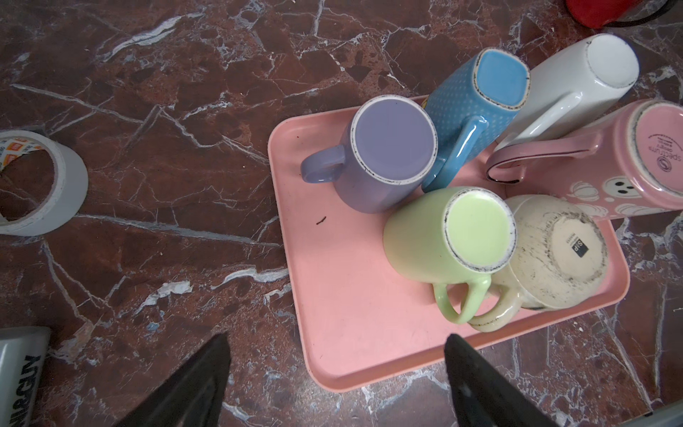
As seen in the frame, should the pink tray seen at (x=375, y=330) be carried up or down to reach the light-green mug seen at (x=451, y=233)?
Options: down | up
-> up
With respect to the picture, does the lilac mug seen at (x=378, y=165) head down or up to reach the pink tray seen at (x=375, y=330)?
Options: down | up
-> down
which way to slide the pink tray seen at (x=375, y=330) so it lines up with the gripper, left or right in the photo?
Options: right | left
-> left
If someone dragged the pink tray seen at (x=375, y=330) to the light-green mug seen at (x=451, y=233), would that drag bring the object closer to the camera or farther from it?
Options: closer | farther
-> closer
